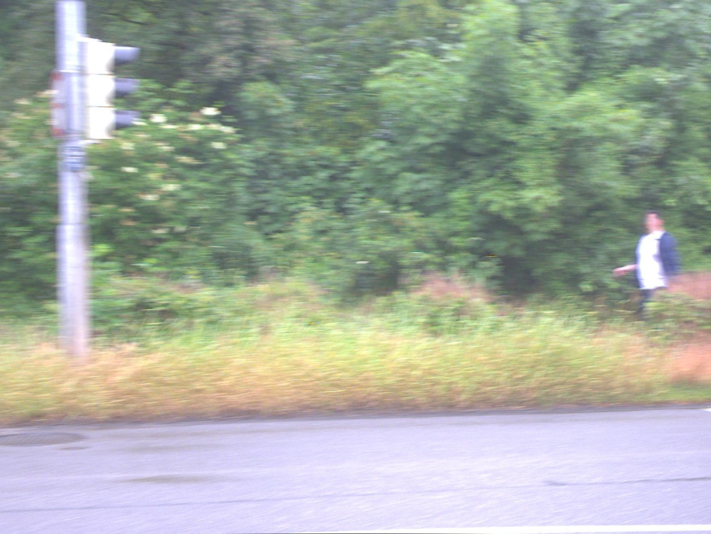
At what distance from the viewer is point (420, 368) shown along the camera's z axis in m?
13.2

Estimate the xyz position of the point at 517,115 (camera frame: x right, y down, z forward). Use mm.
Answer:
(2117, -1967, 19961)

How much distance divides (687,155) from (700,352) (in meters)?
7.15

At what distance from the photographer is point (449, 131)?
20.8 metres

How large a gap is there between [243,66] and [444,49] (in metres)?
3.80

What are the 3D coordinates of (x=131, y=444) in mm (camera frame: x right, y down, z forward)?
(-1748, 1374, 11865)

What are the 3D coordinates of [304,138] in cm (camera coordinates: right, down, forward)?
(-78, -194, 2304)

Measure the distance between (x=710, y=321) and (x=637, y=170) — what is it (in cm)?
600

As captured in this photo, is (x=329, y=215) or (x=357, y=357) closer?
(x=357, y=357)

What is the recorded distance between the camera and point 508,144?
19905 mm

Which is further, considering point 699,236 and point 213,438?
point 699,236

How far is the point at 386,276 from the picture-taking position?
67.0 ft

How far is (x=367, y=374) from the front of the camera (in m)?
13.1

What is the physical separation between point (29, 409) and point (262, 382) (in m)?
1.95

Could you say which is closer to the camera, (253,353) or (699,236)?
(253,353)

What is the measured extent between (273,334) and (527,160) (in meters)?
7.36

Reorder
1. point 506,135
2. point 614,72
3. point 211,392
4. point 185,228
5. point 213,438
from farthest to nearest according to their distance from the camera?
1. point 614,72
2. point 185,228
3. point 506,135
4. point 211,392
5. point 213,438

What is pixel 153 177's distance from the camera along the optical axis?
821 inches

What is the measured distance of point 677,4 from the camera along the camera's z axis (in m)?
22.9

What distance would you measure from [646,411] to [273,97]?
404 inches

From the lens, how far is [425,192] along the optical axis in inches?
827

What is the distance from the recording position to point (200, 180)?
853 inches

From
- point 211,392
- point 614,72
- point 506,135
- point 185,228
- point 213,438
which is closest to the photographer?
point 213,438
